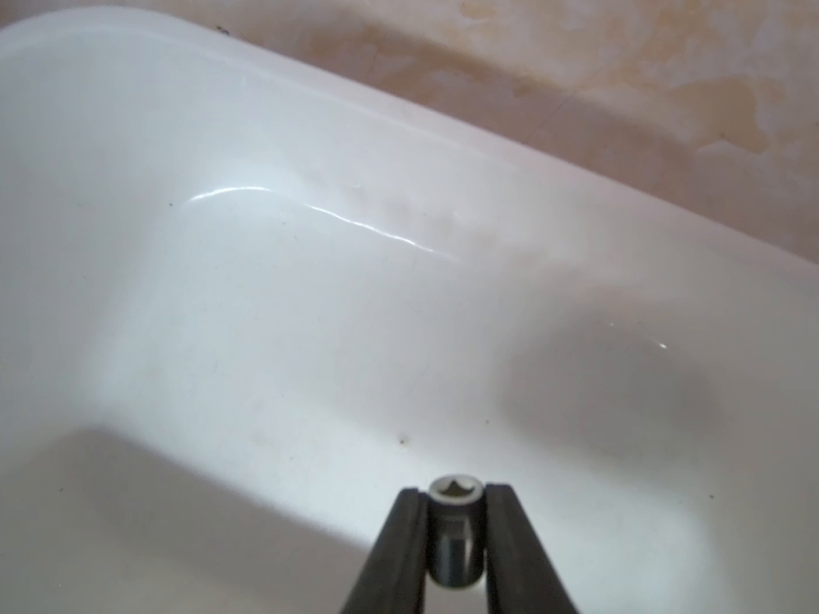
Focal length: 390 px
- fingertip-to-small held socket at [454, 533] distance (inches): 0.6
